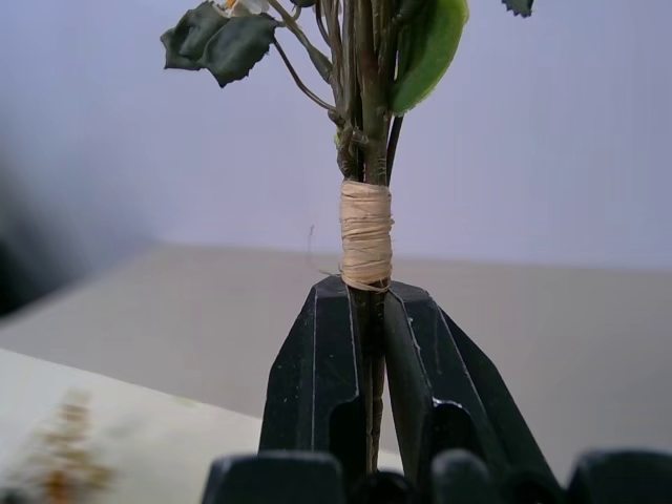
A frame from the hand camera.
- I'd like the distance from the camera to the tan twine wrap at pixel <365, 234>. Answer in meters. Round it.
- 0.09 m.
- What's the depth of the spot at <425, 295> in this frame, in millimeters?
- 84 mm.
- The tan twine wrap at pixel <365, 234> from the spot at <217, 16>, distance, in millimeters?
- 73 mm.
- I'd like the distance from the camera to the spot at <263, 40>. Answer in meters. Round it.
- 0.11 m.
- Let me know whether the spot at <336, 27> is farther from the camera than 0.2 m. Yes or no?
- No.
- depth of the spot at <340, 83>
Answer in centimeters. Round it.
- 9 cm.
